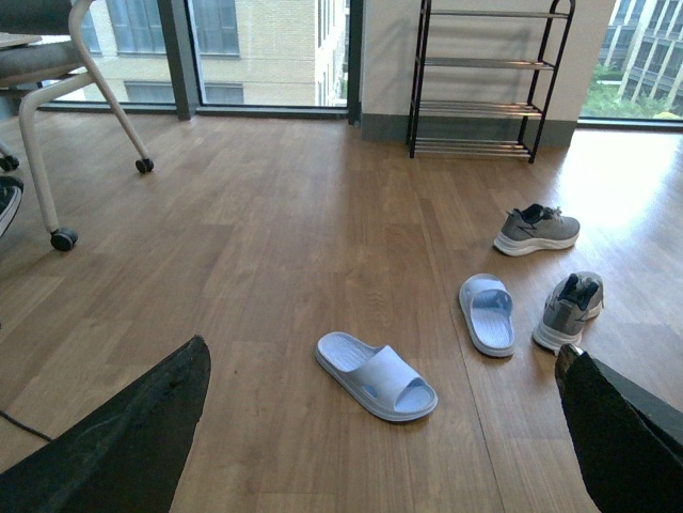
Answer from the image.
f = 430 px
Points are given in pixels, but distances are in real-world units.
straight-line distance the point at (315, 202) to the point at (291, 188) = 14.1cm
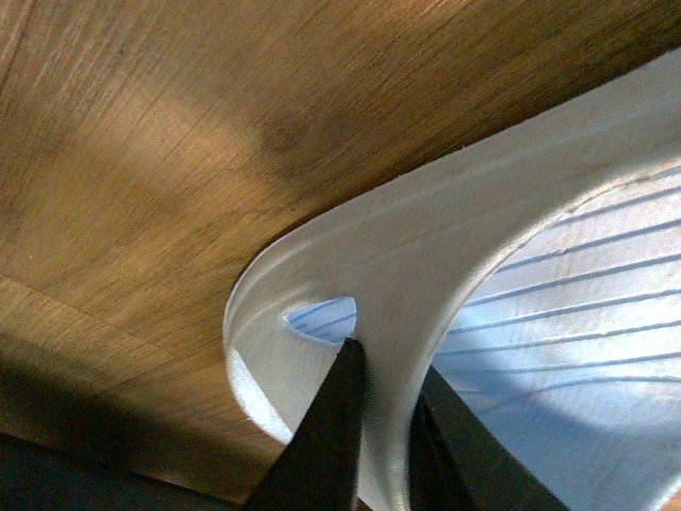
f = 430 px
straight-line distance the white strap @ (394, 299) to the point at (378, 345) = 1.0cm
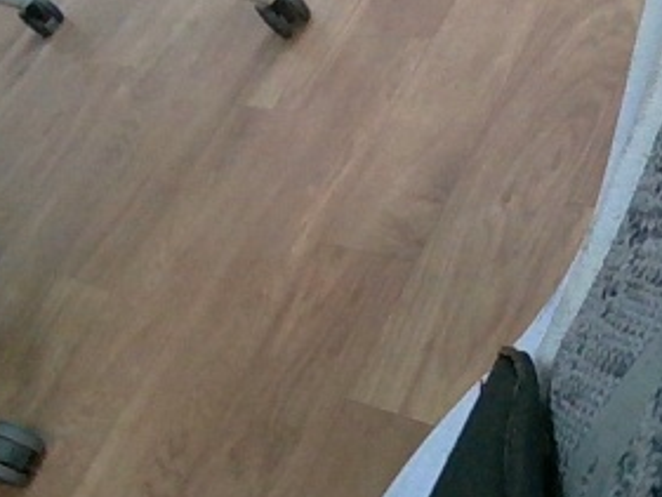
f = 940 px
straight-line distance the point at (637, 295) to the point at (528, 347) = 2.3cm
